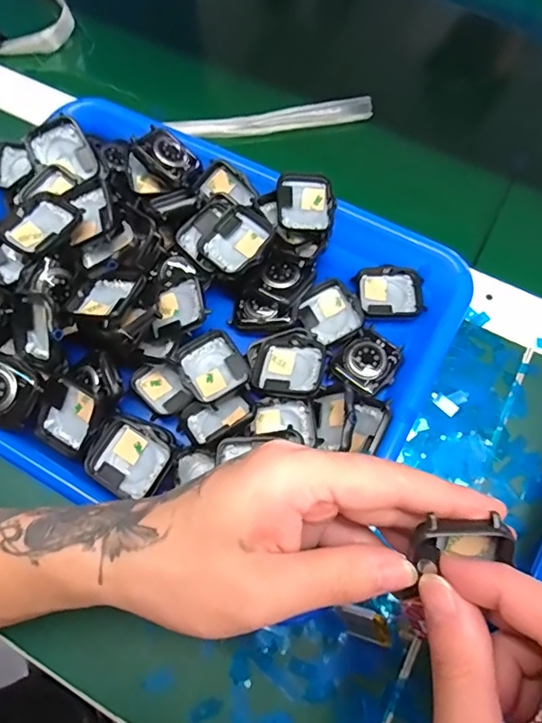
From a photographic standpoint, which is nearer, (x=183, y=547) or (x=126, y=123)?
(x=183, y=547)

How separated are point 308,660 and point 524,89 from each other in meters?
1.11

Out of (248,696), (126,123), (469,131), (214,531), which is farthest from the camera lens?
(469,131)

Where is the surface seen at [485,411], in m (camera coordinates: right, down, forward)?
(0.136, 0.032, 0.309)

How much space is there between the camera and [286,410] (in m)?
0.30

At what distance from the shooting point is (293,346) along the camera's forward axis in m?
0.31

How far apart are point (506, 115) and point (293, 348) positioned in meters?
0.98

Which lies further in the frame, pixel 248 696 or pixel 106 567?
pixel 248 696

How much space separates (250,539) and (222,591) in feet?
0.07

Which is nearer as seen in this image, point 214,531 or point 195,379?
point 214,531

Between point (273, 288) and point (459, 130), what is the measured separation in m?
0.94

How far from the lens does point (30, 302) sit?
28.7cm

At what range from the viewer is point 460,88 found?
0.98 metres

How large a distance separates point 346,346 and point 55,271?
0.19 meters

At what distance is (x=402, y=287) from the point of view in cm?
33.4

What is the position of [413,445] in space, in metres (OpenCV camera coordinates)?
(0.088, 0.052, 0.302)

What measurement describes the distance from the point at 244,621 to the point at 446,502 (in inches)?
3.30

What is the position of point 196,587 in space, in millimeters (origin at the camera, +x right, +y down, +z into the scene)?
(-26, 79, 172)

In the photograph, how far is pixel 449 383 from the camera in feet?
1.03

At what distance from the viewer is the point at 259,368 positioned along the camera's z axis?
1.005 feet

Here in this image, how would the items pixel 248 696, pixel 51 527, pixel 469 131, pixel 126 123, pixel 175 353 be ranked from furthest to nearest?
pixel 469 131
pixel 126 123
pixel 175 353
pixel 248 696
pixel 51 527

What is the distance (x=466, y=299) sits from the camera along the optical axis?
309 mm

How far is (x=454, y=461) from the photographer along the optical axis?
0.983 feet
